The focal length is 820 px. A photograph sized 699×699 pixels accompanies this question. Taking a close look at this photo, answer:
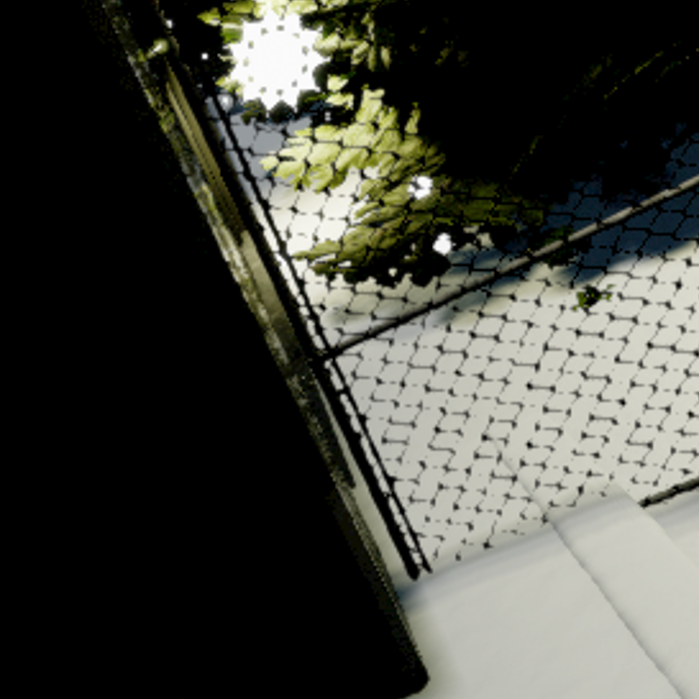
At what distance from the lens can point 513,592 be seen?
12.4ft

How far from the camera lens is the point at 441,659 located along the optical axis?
11.7 ft

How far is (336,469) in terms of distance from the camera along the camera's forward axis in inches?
143

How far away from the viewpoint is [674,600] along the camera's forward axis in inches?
135

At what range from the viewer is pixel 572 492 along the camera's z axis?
417 cm

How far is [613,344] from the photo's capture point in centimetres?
561

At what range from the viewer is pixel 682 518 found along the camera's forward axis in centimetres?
407

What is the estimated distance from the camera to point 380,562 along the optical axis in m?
3.78
